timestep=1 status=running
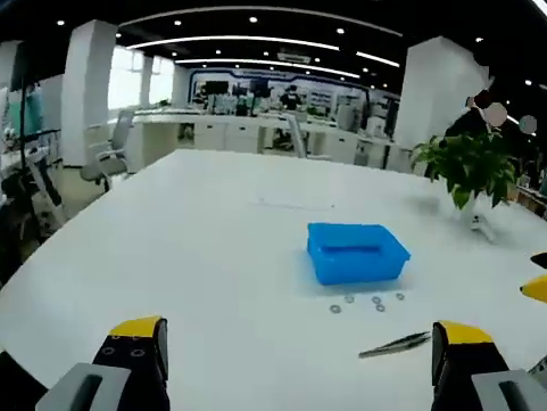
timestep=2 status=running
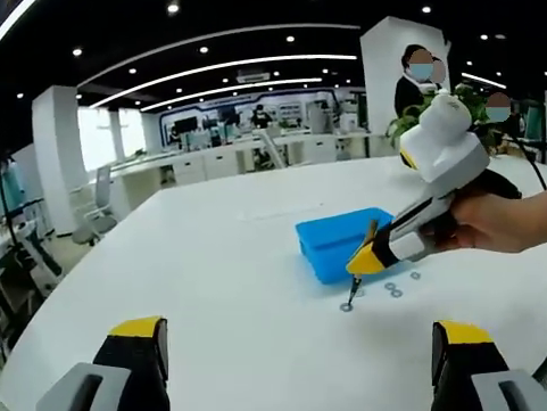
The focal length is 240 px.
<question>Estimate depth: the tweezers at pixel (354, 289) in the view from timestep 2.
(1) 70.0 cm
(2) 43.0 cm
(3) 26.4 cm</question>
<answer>3</answer>
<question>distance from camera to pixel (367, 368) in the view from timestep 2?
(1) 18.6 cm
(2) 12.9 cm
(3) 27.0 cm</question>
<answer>1</answer>
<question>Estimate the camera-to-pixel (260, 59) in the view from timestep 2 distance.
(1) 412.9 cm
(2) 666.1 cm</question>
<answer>1</answer>
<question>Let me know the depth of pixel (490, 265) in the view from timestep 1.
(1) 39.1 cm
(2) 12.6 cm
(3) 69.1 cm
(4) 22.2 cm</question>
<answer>1</answer>
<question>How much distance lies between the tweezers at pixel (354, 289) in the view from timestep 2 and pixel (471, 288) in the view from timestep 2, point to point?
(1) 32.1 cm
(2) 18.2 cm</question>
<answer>2</answer>
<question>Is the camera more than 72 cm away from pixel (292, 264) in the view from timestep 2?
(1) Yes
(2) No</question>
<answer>2</answer>
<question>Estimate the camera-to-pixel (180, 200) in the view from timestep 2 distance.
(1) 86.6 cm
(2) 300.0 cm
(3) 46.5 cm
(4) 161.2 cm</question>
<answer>1</answer>
